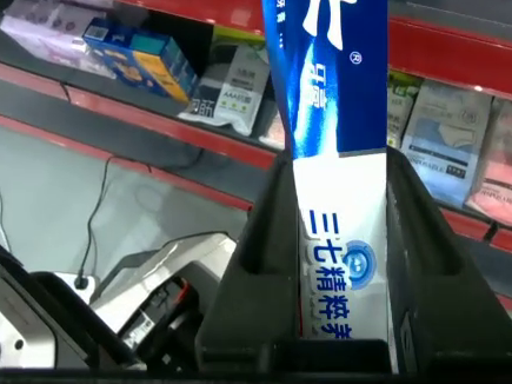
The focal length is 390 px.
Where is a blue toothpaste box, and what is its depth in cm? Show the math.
Location: (446, 126)
Edges: (406, 134), (478, 152)
Apparent size = √((478 - 406)² + (152 - 134)²) = 74 px
Physical size ≈ 11.9 cm
Distance from the camera = focal length · physical size / apparent size = 390 · 11.9 / 74 = 62.7 cm
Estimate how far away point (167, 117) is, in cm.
75.8
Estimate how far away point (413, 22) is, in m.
0.262
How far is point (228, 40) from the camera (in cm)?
76.4
